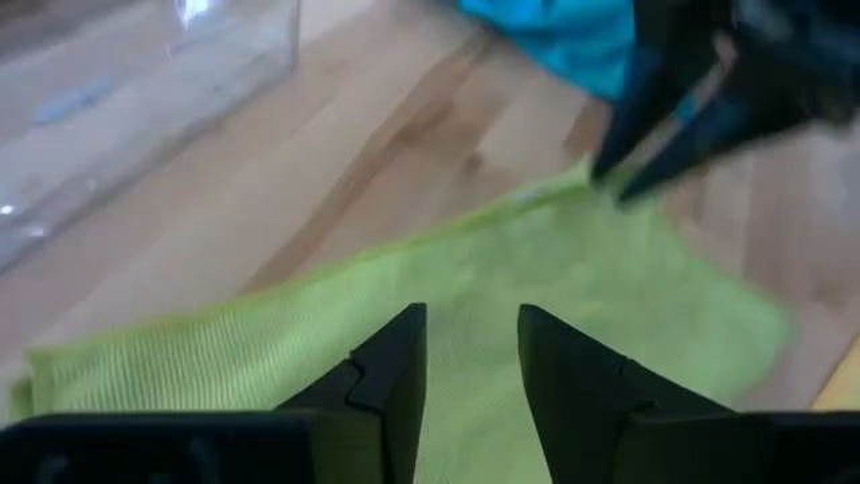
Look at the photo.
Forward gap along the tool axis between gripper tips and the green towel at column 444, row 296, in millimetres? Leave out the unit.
88

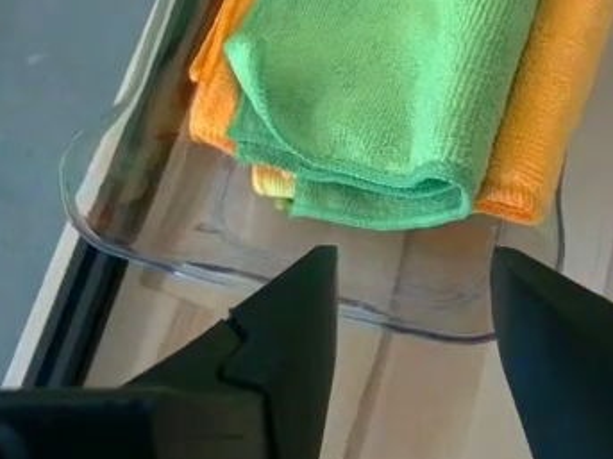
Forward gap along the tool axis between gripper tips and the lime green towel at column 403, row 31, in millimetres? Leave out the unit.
147

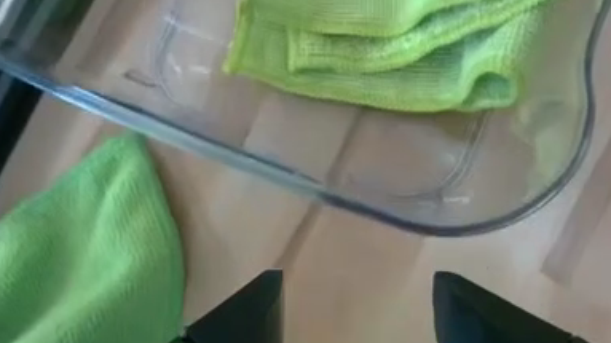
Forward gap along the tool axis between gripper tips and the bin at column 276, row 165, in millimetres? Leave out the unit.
117

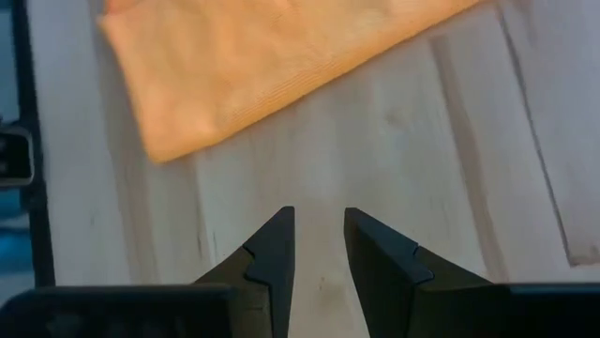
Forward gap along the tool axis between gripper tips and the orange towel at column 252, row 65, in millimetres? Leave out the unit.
135

